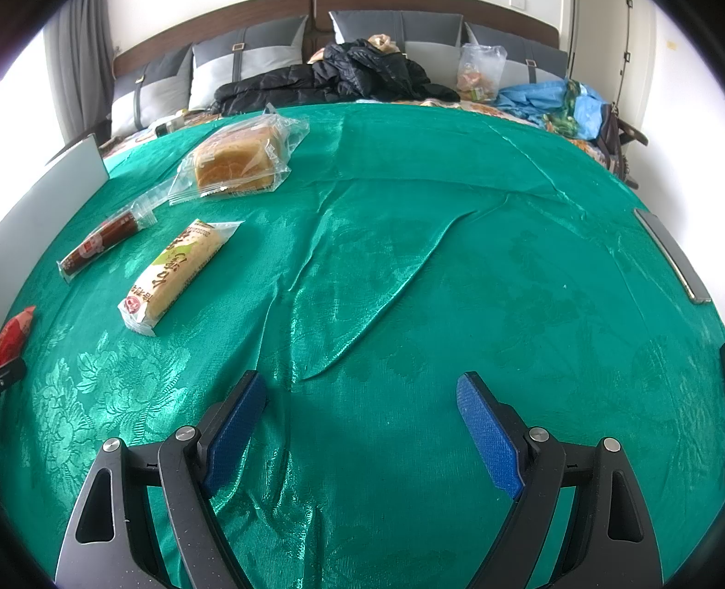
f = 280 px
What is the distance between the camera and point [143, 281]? The camera is 142 mm from point [143, 281].
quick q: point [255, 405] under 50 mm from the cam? no
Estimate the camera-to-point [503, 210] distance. 213 mm from the camera.
